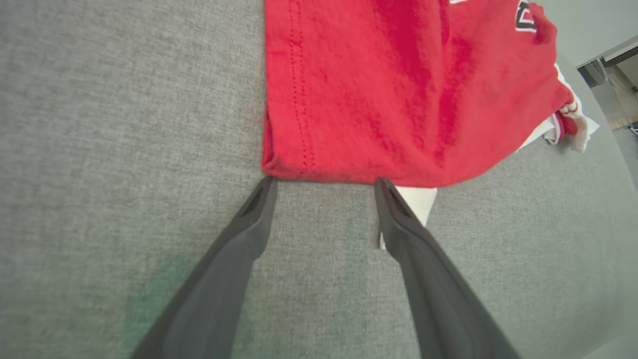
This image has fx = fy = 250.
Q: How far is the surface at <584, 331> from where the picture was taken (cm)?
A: Depth: 18.9 centimeters.
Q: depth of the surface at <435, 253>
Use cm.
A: It's 7.0 centimeters away.
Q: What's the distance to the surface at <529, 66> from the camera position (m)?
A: About 0.176 meters.
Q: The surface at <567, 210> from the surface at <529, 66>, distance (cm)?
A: Close to 13.5 centimeters.
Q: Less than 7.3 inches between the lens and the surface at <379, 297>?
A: yes
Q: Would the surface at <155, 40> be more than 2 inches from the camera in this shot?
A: yes
